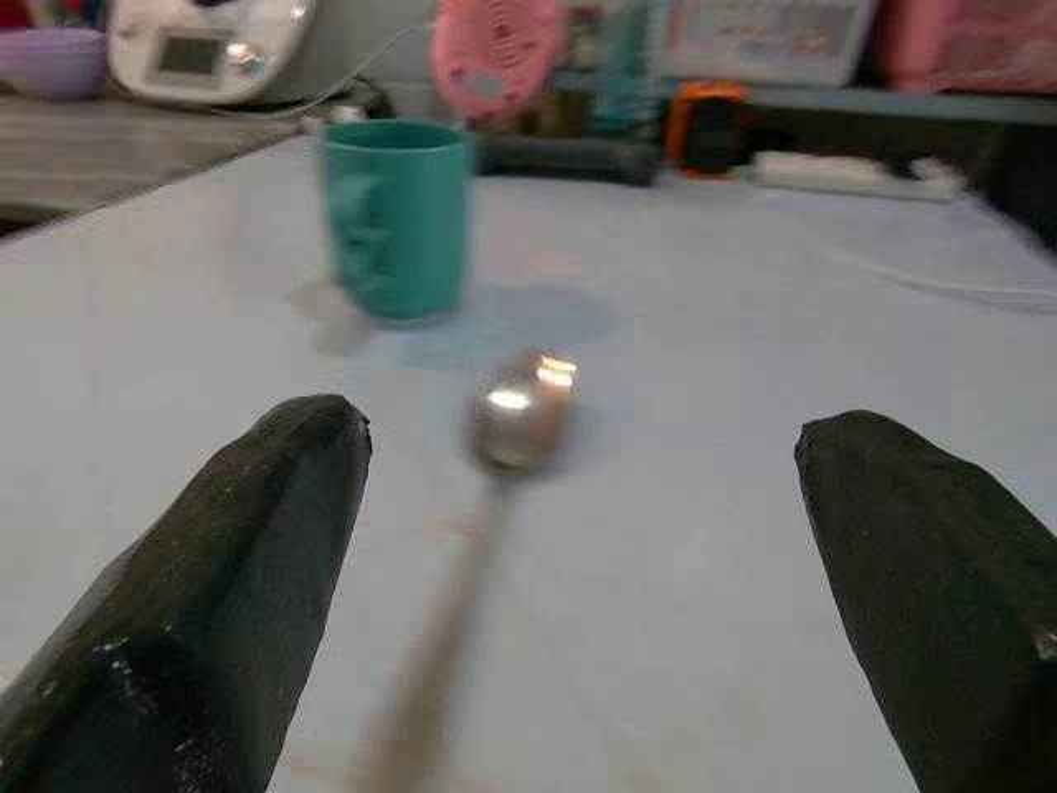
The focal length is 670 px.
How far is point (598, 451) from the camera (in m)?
0.271
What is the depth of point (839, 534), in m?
0.089
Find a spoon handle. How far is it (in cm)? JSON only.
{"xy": [405, 734], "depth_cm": 16.7}
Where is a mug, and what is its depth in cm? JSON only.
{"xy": [393, 174], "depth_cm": 30.2}
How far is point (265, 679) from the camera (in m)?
0.067
